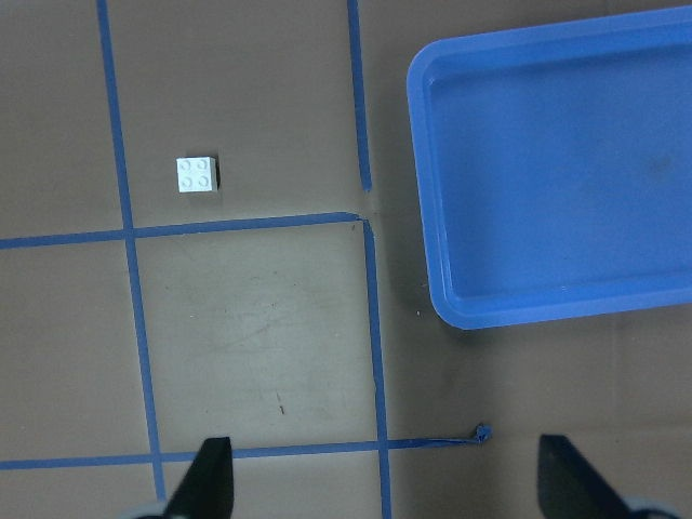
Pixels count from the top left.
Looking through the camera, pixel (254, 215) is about 50.1 centimeters away.
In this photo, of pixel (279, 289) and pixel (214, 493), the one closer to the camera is pixel (214, 493).
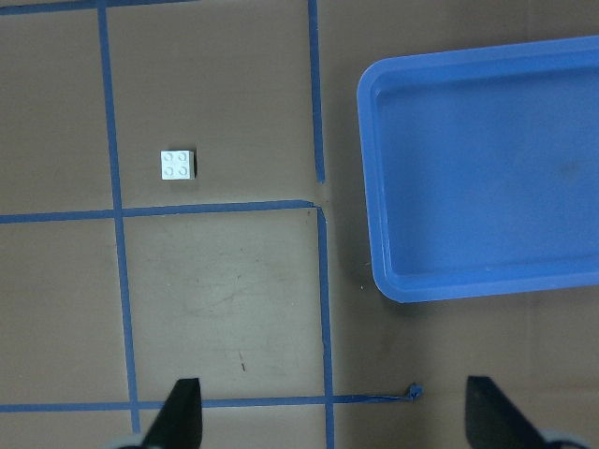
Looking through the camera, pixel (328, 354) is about 52.3 centimeters away.
